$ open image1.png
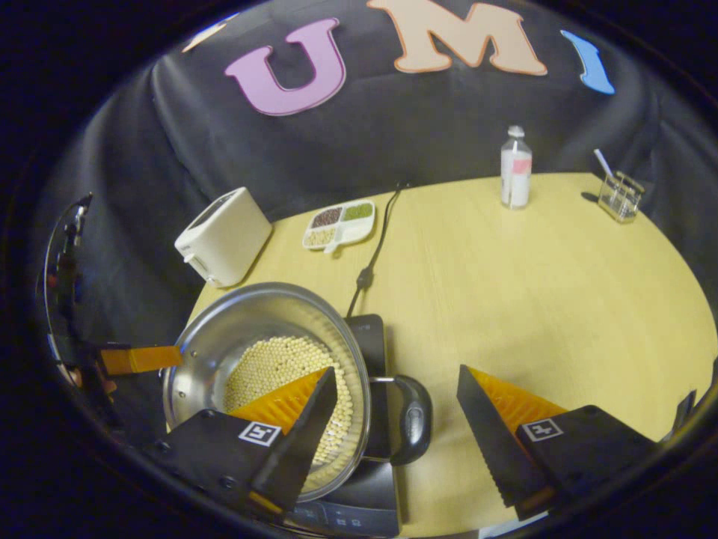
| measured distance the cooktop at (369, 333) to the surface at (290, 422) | 0.16 meters |
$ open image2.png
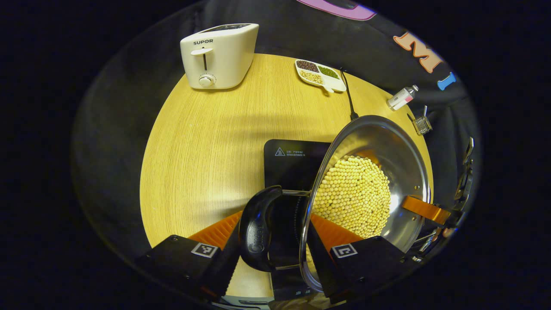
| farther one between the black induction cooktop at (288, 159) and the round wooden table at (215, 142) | the round wooden table |
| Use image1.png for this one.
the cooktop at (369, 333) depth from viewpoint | 0.24 meters |
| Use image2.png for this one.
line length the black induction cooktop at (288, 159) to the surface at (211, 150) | 0.12 meters |
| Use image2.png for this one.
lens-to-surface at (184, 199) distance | 0.17 meters |
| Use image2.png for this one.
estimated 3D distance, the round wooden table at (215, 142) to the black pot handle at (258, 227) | 0.17 meters |
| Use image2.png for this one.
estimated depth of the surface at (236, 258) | 0.07 meters |
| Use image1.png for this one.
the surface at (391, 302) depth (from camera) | 0.34 meters |
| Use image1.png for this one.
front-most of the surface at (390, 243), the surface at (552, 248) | the surface at (552, 248) |
